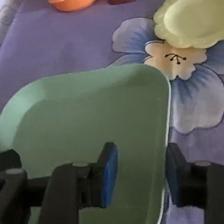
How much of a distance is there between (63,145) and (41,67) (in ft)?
0.620

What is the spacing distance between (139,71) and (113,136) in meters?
0.046

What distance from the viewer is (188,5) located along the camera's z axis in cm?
32.0

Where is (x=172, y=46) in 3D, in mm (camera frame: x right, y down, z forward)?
(62, -67, 300)

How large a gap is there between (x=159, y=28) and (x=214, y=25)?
0.060 metres

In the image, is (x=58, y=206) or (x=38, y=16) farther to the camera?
(x=38, y=16)

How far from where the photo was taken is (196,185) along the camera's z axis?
0.094 meters

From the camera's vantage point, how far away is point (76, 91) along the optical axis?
0.213 metres

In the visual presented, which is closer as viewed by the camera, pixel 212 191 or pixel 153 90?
pixel 212 191

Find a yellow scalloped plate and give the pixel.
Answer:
(199, 18)

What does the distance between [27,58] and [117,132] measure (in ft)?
0.791

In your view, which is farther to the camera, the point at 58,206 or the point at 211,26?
the point at 211,26

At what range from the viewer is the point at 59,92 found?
218 mm

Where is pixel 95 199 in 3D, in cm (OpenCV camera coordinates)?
(-0.6, 3.0, 9.9)

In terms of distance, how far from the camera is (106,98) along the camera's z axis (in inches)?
7.90

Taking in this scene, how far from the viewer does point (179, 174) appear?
0.099 metres

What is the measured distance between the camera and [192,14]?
1.018 feet

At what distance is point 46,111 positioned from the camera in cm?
21.8
